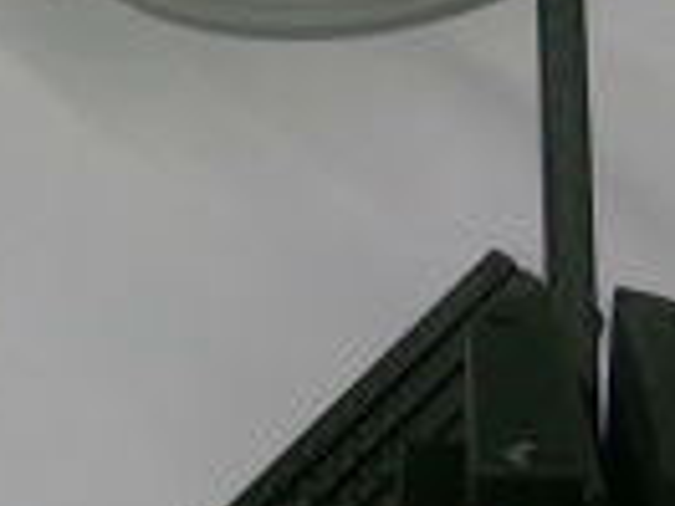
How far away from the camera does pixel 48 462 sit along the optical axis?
0.661ft

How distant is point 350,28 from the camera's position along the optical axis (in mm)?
252

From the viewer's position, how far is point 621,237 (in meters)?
0.21

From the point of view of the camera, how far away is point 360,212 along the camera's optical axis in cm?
22.4

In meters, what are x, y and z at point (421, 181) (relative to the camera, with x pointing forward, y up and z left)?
(0.226, 0.014, -0.018)

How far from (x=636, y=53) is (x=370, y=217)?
0.07 m

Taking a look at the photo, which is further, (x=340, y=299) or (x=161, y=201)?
(x=161, y=201)

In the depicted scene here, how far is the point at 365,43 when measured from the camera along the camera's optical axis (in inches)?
9.93

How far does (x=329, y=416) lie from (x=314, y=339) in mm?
19

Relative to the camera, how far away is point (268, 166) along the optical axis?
0.771 feet

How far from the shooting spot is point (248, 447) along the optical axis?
19.7 cm

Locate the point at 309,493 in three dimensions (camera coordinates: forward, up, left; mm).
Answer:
(186, -40, 4)

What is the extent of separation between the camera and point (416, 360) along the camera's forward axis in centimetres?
19.7

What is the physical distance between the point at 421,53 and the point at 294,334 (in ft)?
0.25

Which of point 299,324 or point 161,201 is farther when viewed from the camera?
point 161,201
